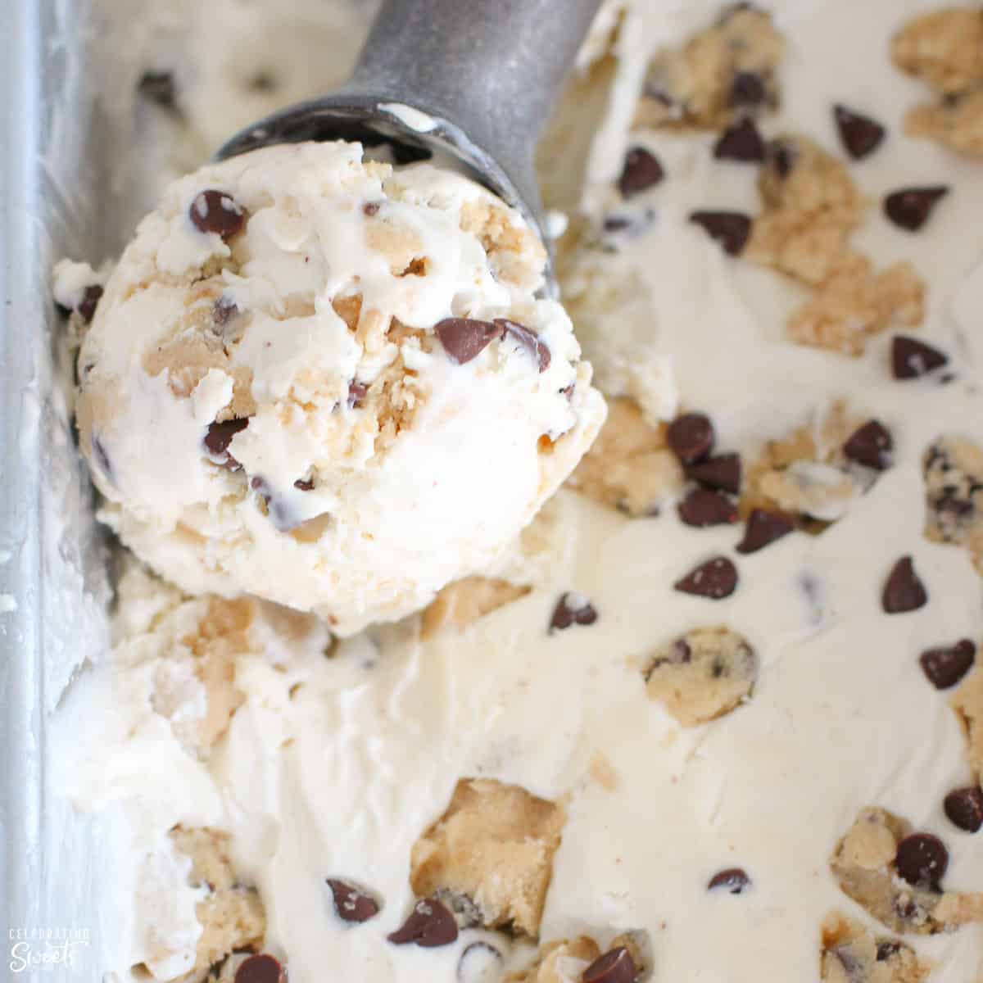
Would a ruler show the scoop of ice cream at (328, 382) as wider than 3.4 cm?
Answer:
yes
